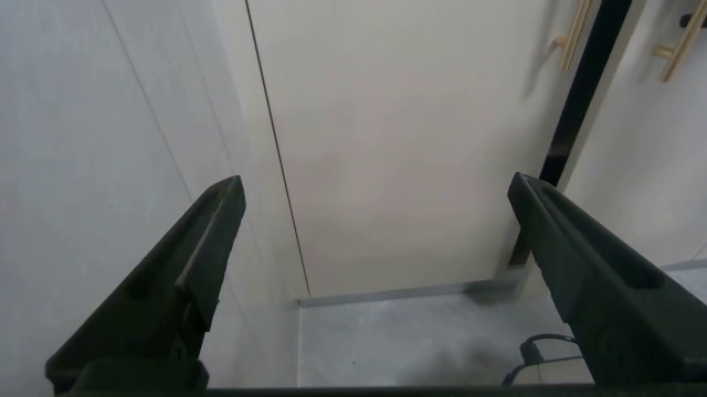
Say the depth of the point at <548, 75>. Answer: 45.7 cm
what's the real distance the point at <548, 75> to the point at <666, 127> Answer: 23.3 cm
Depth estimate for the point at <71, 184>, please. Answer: 15.2 cm
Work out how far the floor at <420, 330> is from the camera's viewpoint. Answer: 76.4 cm
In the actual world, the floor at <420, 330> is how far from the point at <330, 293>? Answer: 21.0 cm
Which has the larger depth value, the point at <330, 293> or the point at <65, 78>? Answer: The point at <330, 293>
